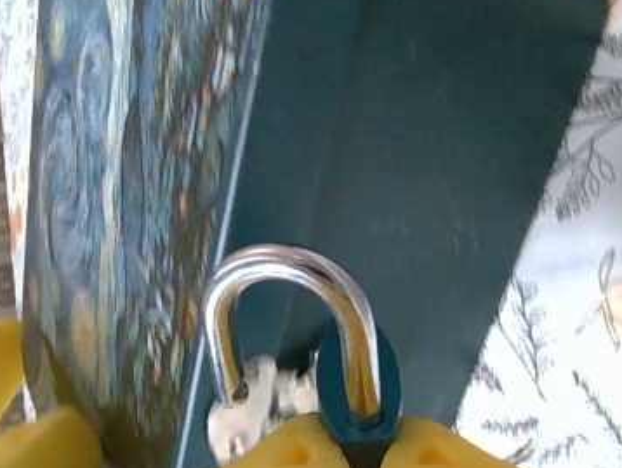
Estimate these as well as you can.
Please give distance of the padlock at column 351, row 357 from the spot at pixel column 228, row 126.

The direct distance between the padlock at column 351, row 357 and the spot at pixel column 228, row 126 works out to 3.7 cm.

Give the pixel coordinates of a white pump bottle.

No white pump bottle in view, so I can't say.

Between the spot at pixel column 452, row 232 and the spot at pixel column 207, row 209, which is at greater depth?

Of the spot at pixel column 452, row 232 and the spot at pixel column 207, row 209, the more remote from the camera is the spot at pixel column 452, row 232.

